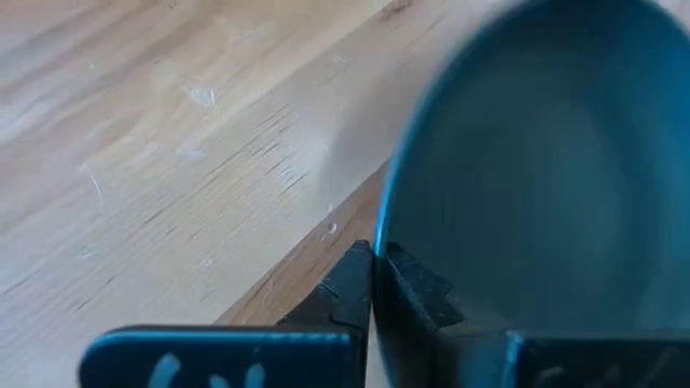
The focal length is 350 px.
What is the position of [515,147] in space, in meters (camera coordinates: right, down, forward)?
(0.066, -0.020, 0.137)

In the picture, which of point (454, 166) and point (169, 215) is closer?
point (169, 215)

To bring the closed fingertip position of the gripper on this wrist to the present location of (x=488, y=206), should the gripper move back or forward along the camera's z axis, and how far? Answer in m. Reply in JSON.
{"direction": "forward", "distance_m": 0.024}

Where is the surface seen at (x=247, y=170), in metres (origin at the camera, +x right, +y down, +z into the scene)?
(-0.031, -0.008, 0.109)

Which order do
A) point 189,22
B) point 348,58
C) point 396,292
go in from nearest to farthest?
point 396,292 < point 189,22 < point 348,58

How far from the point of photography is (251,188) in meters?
0.110

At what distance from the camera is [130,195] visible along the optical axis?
0.096 meters

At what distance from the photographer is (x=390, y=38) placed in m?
0.131

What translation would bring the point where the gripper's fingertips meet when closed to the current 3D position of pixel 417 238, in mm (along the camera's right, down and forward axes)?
(14, -5, 9)

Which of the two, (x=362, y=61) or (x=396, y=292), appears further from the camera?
(x=362, y=61)

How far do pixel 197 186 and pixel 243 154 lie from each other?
0.017 meters

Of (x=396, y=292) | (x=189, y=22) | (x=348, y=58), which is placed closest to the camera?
(x=396, y=292)

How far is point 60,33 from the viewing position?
0.090 m

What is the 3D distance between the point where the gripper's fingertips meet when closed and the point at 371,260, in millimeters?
19

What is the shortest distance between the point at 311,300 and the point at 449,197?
75 millimetres

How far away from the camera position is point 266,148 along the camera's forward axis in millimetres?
112

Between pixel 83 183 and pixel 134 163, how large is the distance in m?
0.013

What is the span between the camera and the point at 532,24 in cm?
12.7

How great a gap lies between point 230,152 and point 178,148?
0.014 metres

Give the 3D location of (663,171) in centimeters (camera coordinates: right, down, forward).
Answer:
(14.8, -1.2, 16.1)

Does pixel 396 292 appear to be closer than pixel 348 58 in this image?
Yes

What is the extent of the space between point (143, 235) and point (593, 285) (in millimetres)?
176

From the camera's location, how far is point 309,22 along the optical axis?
0.387ft

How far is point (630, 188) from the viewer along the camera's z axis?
0.160 metres

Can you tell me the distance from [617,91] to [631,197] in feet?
0.163

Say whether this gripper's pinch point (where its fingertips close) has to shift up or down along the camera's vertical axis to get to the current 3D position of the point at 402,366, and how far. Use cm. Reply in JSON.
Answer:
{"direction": "down", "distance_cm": 1.9}

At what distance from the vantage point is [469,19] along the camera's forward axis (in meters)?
0.147
